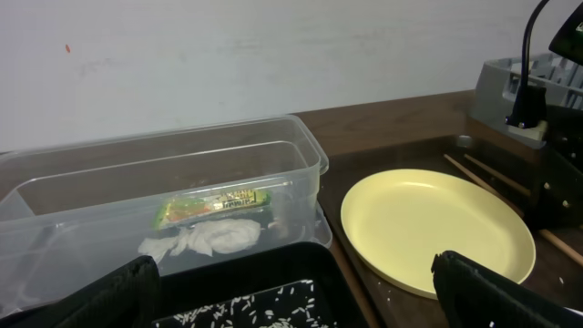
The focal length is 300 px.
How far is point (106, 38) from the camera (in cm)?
48.4
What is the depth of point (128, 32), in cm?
48.7
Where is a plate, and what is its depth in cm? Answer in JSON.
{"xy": [417, 213], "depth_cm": 34.3}
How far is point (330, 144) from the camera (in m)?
0.500
